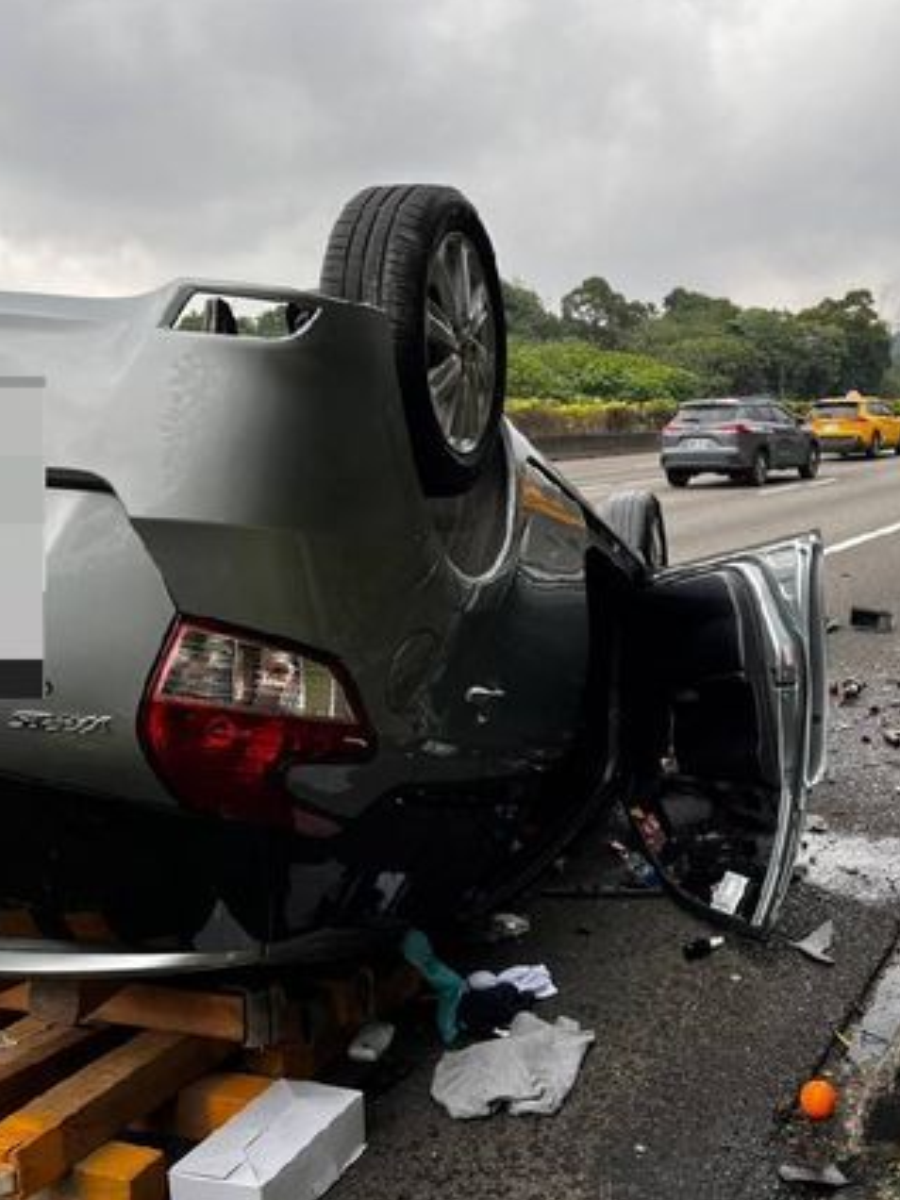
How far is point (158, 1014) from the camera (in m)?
2.51
